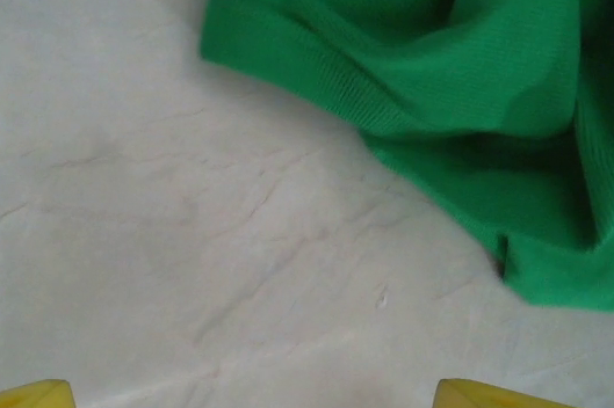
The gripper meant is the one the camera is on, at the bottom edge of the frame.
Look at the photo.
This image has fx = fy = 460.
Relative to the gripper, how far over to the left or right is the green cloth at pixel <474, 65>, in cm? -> 6.9 cm to the right
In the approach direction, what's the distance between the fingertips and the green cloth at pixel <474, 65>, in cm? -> ~8.1 cm
